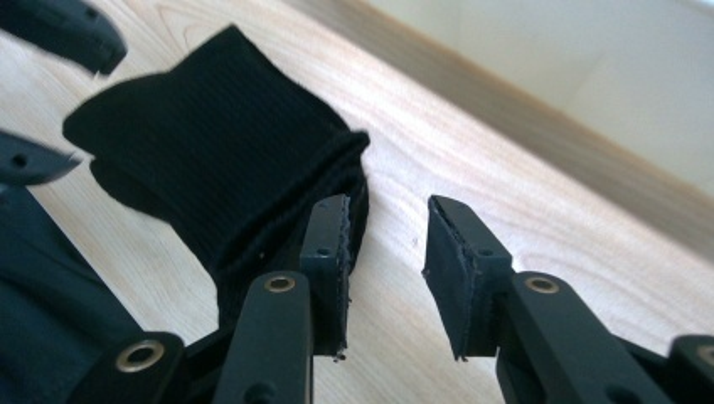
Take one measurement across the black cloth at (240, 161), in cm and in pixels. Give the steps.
Physical size: about 8.9 cm
Edge pixels: (169, 223), (314, 97)
Size in the image = sqrt((314 - 169)^2 + (223 - 97)^2) = 192 px
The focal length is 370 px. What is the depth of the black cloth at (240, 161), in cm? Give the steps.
Distance = focal length * physical size / size in the image = 370 * 8.9 / 192 = 17.2 cm
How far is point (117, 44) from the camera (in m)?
0.11
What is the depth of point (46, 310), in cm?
24.5
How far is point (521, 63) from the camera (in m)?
0.15
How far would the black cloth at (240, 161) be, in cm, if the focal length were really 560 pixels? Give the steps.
Distance = focal length * physical size / size in the image = 560 * 8.9 / 192 = 26.0 cm
